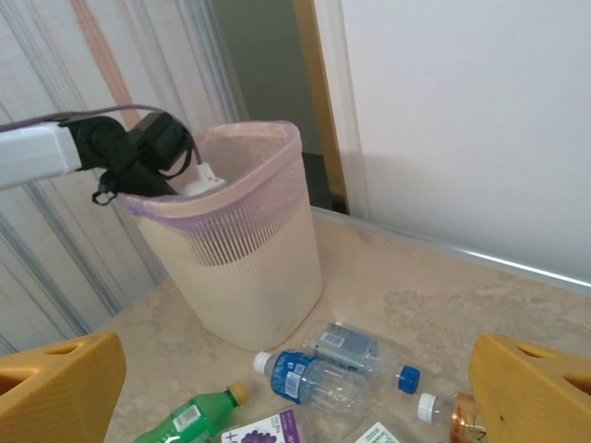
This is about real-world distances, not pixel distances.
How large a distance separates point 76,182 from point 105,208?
0.258 ft

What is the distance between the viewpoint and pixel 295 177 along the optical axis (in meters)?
0.500

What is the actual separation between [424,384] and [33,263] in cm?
71.5

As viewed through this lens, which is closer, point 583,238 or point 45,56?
point 583,238

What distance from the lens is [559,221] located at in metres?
0.603

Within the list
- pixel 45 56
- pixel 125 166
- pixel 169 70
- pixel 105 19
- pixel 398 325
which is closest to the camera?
pixel 125 166

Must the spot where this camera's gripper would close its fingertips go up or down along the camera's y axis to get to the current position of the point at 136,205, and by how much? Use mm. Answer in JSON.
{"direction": "up", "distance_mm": 51}

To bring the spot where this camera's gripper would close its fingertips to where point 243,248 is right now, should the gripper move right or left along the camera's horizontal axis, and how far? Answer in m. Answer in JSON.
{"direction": "left", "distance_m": 0.065}

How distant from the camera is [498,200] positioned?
0.659 m

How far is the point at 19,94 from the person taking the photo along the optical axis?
24.37 inches

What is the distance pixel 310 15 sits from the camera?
0.722 m

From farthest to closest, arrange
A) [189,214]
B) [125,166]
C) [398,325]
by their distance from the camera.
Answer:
[398,325] > [125,166] > [189,214]

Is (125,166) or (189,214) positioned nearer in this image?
(189,214)

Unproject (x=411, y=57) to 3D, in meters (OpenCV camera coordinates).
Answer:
(0.208, -0.284, 0.635)

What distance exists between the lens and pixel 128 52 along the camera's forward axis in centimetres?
72.7

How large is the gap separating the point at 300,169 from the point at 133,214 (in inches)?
9.12

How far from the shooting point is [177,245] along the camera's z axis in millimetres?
464

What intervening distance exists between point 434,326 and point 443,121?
35.9 cm

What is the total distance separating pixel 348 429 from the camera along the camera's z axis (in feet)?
1.457

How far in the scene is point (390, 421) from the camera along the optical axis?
45.2 cm

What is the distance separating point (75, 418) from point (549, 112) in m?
0.656

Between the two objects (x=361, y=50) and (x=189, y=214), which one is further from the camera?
(x=361, y=50)

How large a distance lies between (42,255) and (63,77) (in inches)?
13.23

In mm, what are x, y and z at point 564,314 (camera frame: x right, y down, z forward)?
(395, 138, 524)

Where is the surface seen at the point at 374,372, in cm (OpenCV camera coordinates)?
(10.7, 20.3, 48.0)

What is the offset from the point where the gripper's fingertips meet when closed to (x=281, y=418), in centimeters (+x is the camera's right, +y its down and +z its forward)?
(-1.6, 21.3, 35.3)

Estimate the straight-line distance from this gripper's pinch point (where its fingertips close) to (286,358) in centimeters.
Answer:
42.5
